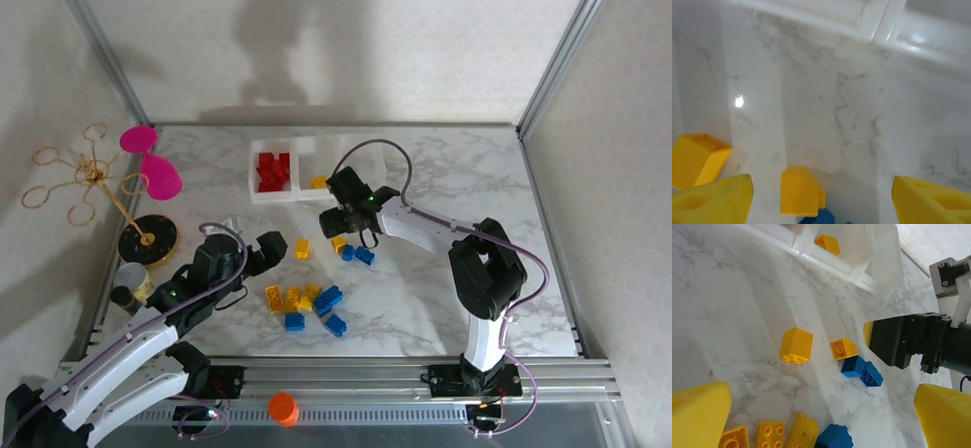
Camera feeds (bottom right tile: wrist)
side offset the blue brick at (834, 438) (mm): right by 16
